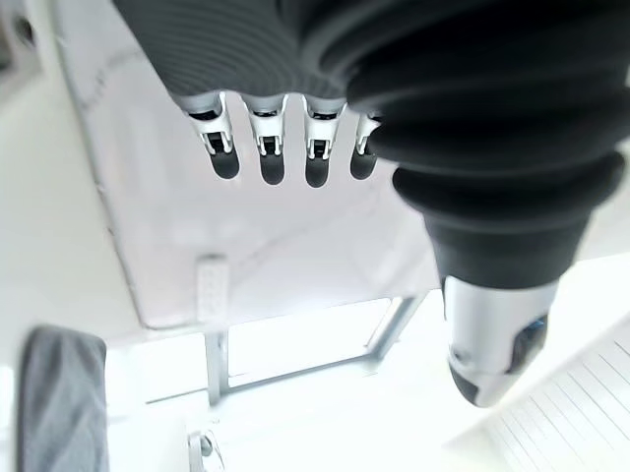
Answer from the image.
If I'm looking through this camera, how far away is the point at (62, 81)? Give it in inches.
15.9 in
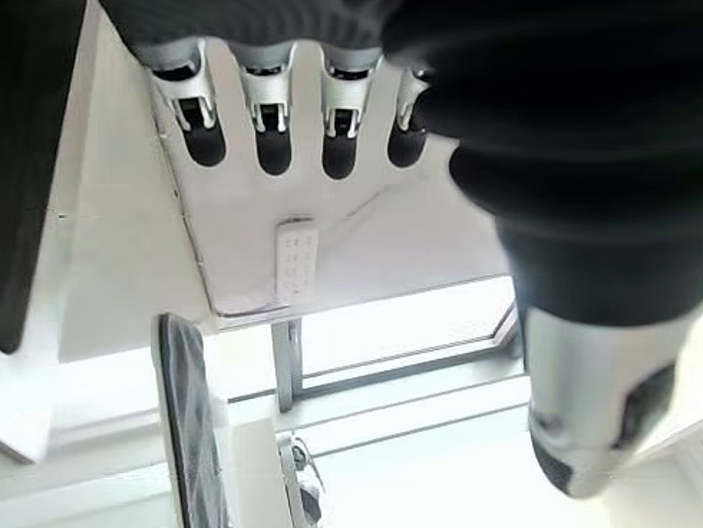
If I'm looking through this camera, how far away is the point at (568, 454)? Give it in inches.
3.3 in
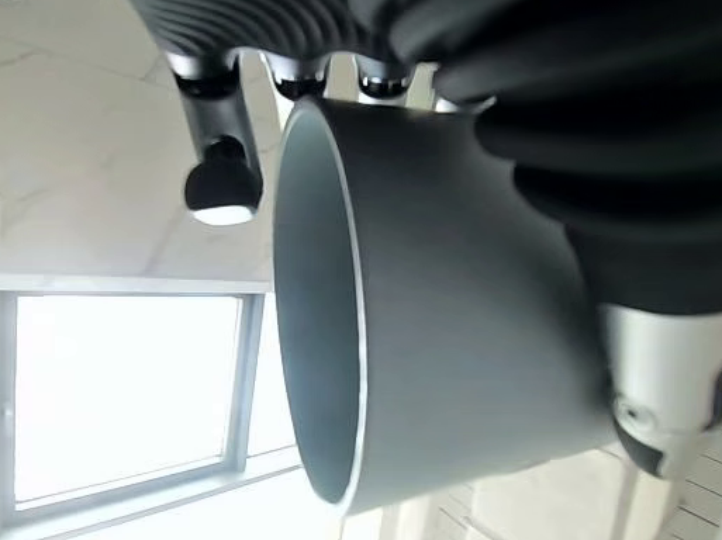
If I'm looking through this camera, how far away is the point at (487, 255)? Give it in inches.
3.3 in
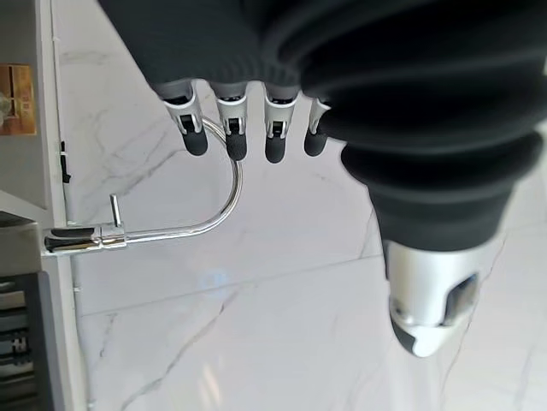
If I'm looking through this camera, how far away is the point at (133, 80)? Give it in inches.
22.5 in
